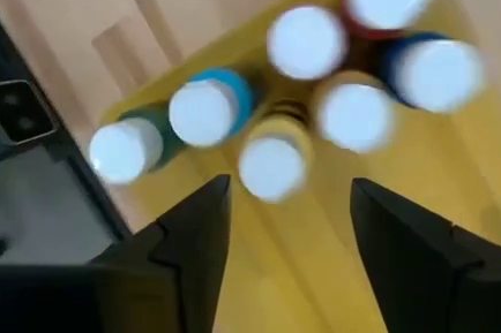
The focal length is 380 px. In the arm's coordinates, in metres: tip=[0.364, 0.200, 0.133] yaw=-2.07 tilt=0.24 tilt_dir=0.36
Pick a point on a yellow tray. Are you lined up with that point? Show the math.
Yellow tray: at (488, 205)
Where the gripper would land: (304, 151)
Offset right in the picture ~ 0.117 m
Offset up in the picture ~ -0.059 m
Picture right, in the arm's axes = (cos(yaw), sin(yaw)) = (cos(-2.07), sin(-2.07)) = (-0.479, -0.878)
Picture up, in the arm's axes = (-sin(yaw), cos(yaw)) = (0.878, -0.479)
Move = offset right * picture right + offset up * picture up = 0.117 * (-0.479, -0.878) + (-0.059) * (0.878, -0.479) = (-0.108, -0.074) m
Target = tip + move = (0.364, 0.200) + (-0.108, -0.074) = (0.256, 0.126) m
Distance to move = sqrt((-0.108)**2 + (-0.074)**2) = 0.131 m
Lined up (within 0.02 m)? 0.131 >= 0.02, so no
